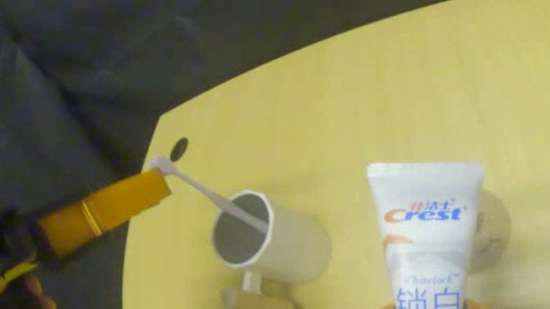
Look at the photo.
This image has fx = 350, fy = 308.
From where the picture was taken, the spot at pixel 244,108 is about 617 millimeters away.
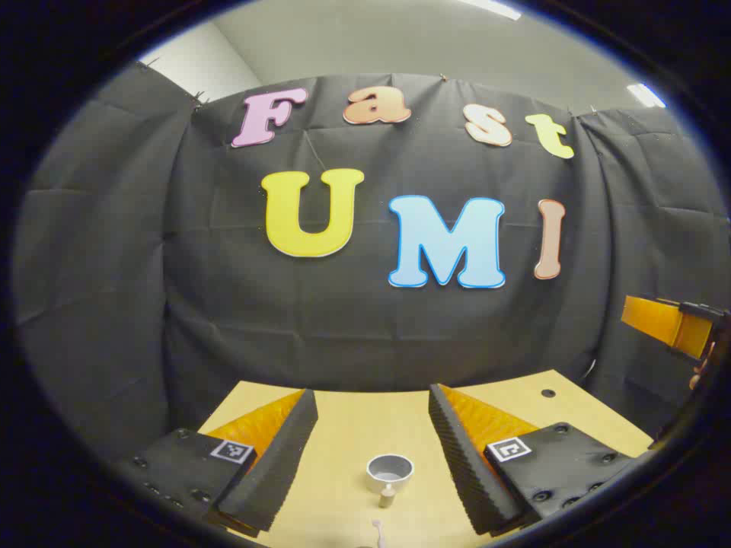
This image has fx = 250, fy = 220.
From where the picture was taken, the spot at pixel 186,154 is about 844 millimeters away.
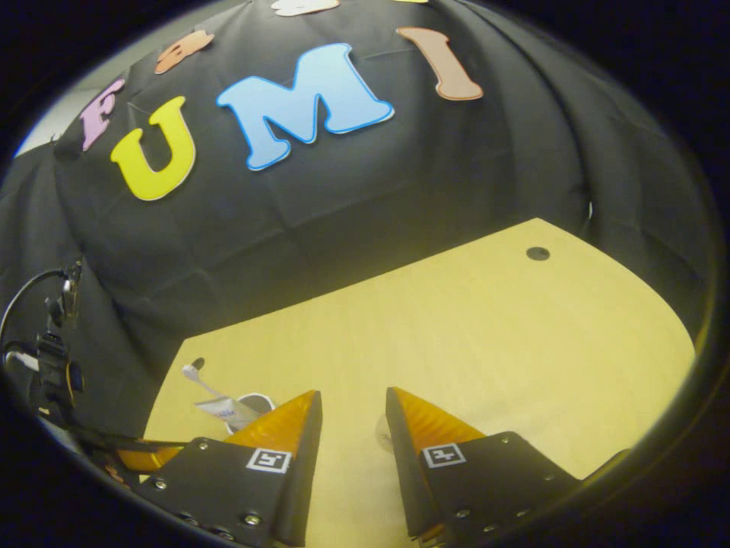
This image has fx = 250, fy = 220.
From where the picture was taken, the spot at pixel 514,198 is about 544 millimeters away.
